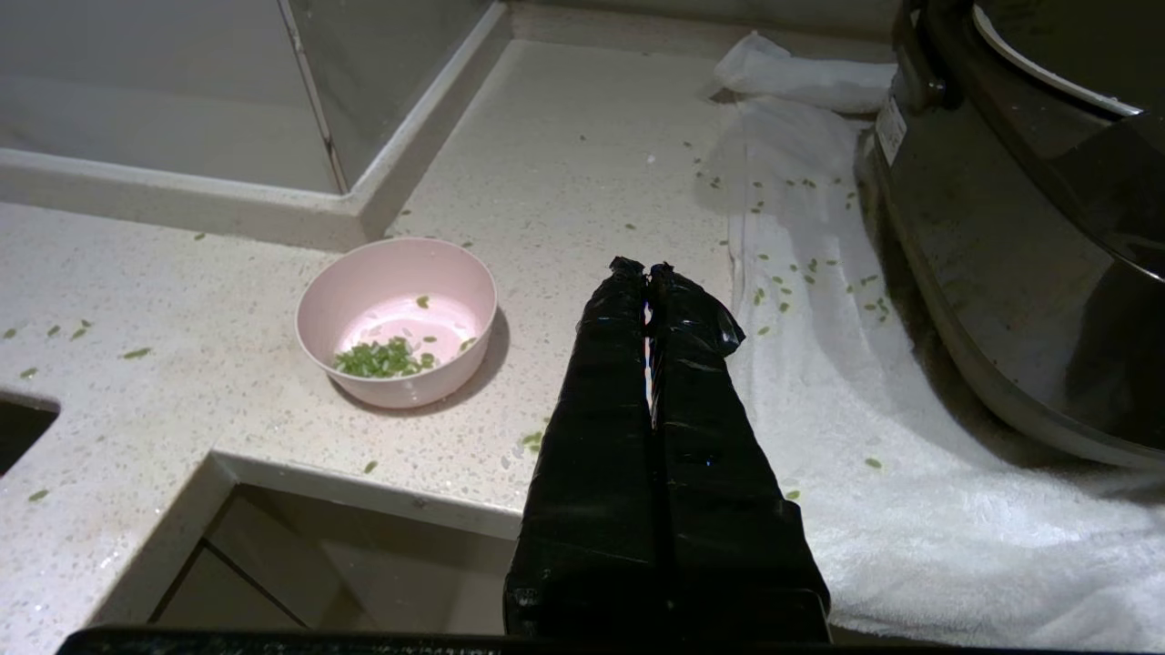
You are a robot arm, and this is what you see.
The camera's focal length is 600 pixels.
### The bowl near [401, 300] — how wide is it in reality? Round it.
~12 centimeters.

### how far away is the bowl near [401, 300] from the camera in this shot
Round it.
~41 centimeters.

